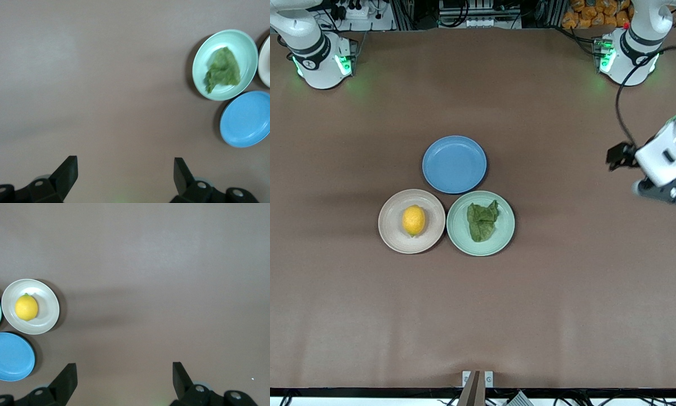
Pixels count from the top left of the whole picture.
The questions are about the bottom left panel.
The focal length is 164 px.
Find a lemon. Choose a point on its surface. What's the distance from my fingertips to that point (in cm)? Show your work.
Where the fingertips would meet: at (125, 364), depth ~ 16.4 cm
Lemon: at (26, 307), depth ~ 52.0 cm
Forward = object depth - fingertip depth = 52.0 - 16.4 = 35.6 cm
Right of the fingertips ~ -34.1 cm
Down from the fingertips ~ -5.2 cm
Distance = sqrt(forward**2 + right**2 + down**2) = sqrt(35.6**2 + (-34.1)**2 + (-5.2)**2) = 49.6 cm
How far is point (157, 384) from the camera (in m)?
0.64
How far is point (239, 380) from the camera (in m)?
0.64
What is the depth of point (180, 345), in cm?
61.0
